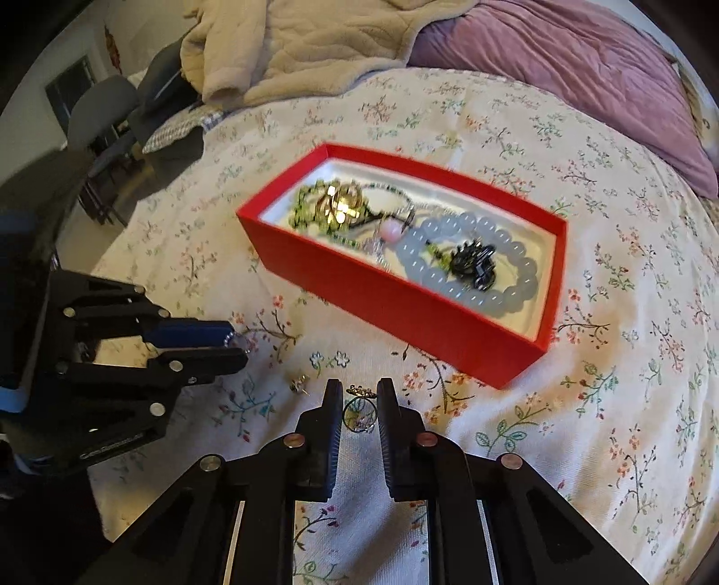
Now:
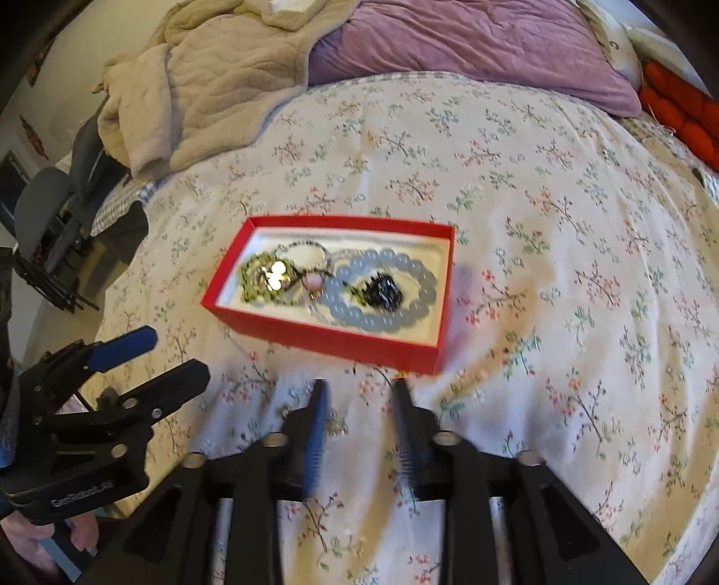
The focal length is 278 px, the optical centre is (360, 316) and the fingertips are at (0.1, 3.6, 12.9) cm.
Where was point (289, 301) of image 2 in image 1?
[351, 242]
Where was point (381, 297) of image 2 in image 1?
[475, 267]
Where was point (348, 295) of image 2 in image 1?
[429, 256]
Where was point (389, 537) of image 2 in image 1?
[388, 577]
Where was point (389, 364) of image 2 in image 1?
[450, 361]
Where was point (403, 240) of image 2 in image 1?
[504, 217]
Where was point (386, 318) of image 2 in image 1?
[475, 296]
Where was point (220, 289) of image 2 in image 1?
[267, 205]
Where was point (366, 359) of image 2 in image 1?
[424, 345]
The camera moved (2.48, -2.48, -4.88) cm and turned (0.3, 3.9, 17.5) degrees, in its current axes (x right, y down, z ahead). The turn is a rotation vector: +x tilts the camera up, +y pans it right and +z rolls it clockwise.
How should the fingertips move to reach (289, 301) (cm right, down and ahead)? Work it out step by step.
Same point in image 1: (351, 242)
Lens distortion: small
Corrected for the turn = (351, 242) rotated by (-0.3, -3.9, -17.5) degrees = (311, 252)
Shift in y = 252 - 301 = -49 px
Pixels from centre = 252 - 316 = -64 px
Depth = (focal length · move down - pixels from centre · move ahead) / shift = (278 · (-2.48) - (-64) · (-4.88)) / (-49) = (-689.44 - 312.32) / (-49) = -1001.76 / (-49) = 20.4 cm
Right of the camera ≈ -5.4 cm
Down from the camera ≈ -1.1 cm
From the fingertips = (right, down, depth) - fingertips = (-5.4, -1.1, 20.4) - (0.1, 3.6, 12.9) = (-5.5, -4.7, 7.5) cm
Between the fingers? no
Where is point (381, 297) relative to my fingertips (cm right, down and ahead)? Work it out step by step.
Same point in image 1: (475, 267)
Lens distortion: small
Corrected for the turn = (475, 267) rotated by (-0.3, -3.9, -17.5) degrees = (434, 241)
Shift in y = 241 - 297 = -56 px
Pixels from centre = 241 - 316 = -75 px
Depth = (focal length · move down - pixels from centre · move ahead) / shift = (278 · (-2.48) - (-75) · (-4.88)) / (-56) = (-689.44 - 366) / (-56) = -1055.44 / (-56) = 18.8 cm
Right of the camera = (x - centre x) · depth / focal length = (381 - 360) · 18.8 / 278 = 1.4 cm
Down from the camera = (y - centre y) · depth / focal length = (297 - 316) · 18.8 / 278 = -1.3 cm
From the fingertips = (right, down, depth) - fingertips = (1.4, -1.3, 18.8) - (0.1, 3.6, 12.9) = (1.3, -4.9, 5.9) cm
Between the fingers? no
